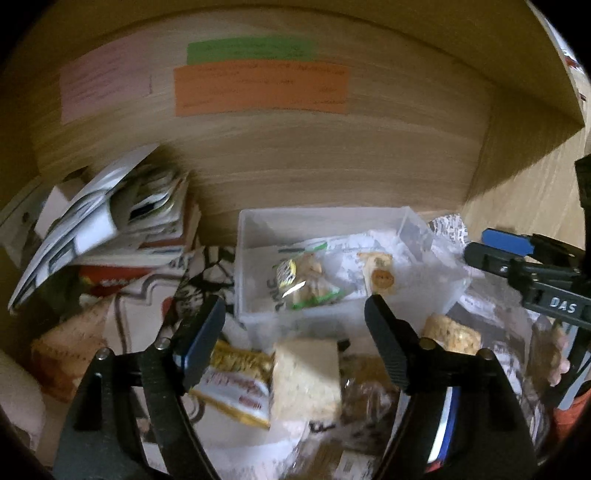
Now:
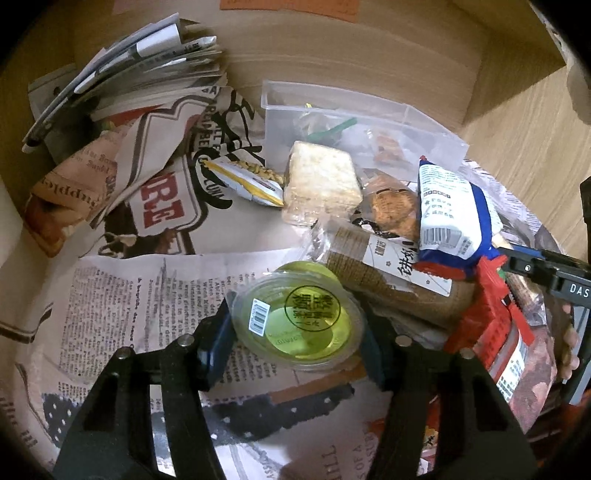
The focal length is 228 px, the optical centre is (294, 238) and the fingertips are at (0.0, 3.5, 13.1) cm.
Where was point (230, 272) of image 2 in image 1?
[234, 466]
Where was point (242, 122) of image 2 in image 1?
[222, 272]
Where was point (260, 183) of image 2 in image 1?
[246, 403]
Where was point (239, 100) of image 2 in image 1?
[215, 255]
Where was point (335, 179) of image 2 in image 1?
[317, 393]
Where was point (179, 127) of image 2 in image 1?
[155, 313]
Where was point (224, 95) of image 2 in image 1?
[196, 258]
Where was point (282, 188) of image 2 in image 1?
[269, 390]
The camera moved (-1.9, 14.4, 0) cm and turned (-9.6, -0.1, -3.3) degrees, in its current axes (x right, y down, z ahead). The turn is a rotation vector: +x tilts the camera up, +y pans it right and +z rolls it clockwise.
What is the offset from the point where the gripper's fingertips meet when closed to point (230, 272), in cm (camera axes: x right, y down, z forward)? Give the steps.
Match in image 1: (234, 466)
Lens distortion: too large to triangulate
Depth by eye ≈ 14.2 cm
Right of the camera ≈ -4.2 cm
Down from the camera ≈ 2.2 cm
From the fingertips = (right, down, depth) - fingertips = (-4.2, 2.2, 14.2) - (0.0, 3.5, 13.1) = (-4.2, -1.3, 1.1) cm
Would closing now pinch that exact spot? maybe
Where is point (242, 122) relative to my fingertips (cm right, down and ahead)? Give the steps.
Match in image 1: (222, 272)
Lens distortion: too large to triangulate
Depth by eye ≈ 26.4 cm
Right of the camera ≈ -6.8 cm
Down from the camera ≈ -15.1 cm
From the fingertips = (right, down, depth) - fingertips = (-6.8, -15.1, 26.4) - (0.0, 3.5, 13.1) = (-6.8, -18.6, 13.3) cm
Would closing now pinch that exact spot? no
